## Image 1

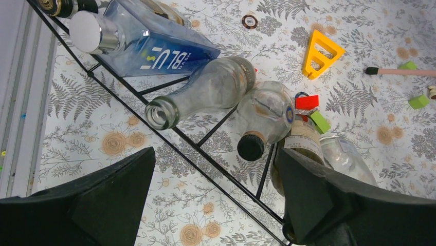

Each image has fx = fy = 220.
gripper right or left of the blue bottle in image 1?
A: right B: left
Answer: A
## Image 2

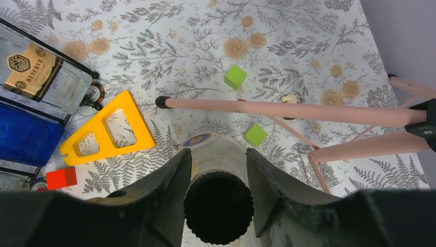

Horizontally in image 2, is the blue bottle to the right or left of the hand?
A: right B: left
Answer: B
